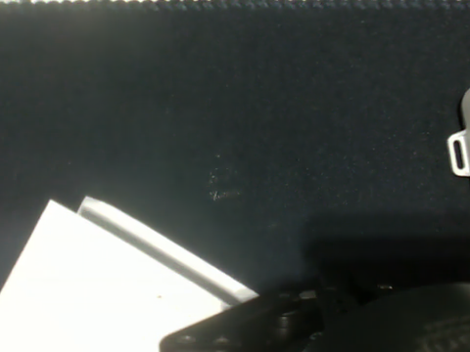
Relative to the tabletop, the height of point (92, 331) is 2.6 centimeters.
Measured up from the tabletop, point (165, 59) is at 0.0 centimeters.
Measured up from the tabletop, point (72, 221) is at 3.6 centimeters.
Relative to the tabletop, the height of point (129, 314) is 2.8 centimeters.
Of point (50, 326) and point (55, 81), point (50, 326) is higher.
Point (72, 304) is 2.7 centimeters above the tabletop.
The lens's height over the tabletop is 24.6 centimeters.
